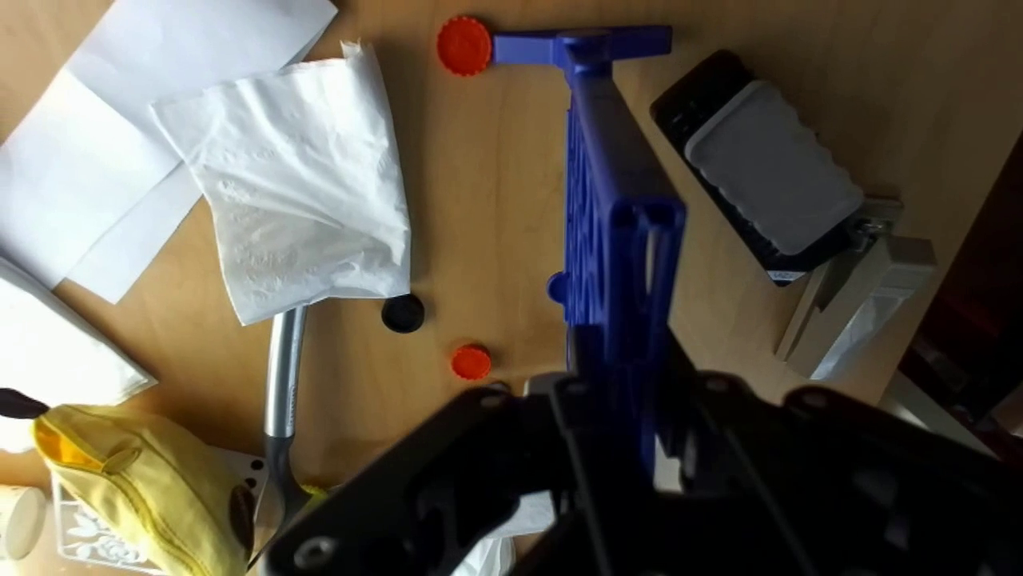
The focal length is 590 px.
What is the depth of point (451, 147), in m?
0.364
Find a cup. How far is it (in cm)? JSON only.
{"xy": [19, 519], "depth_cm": 50.3}
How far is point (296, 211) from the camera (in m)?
0.377
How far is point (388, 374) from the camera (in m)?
0.465
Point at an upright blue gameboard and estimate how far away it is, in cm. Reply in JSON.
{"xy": [622, 176], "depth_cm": 13.3}
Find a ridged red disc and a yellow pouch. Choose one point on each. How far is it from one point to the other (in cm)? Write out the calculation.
Ridged red disc: pixel (463, 46), depth ~ 32.8 cm
Yellow pouch: pixel (157, 488), depth ~ 44.6 cm
Difference in the image plane ~ 37.6 cm
Depth difference = 44.6 - 32.8 = 11.8 cm
Distance = sqrt(difference in the image plane**2 + depth difference**2) = sqrt(37.6**2 + 11.8**2) = 39.4 cm
